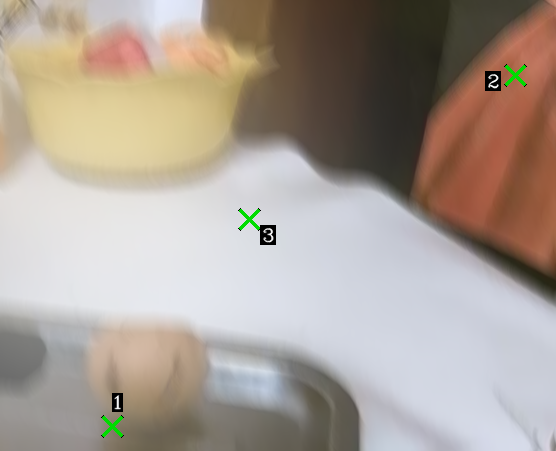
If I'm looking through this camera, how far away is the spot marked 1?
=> 203 millimeters.
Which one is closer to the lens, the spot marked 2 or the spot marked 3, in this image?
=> The spot marked 3.
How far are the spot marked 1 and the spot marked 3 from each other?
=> 221 millimeters.
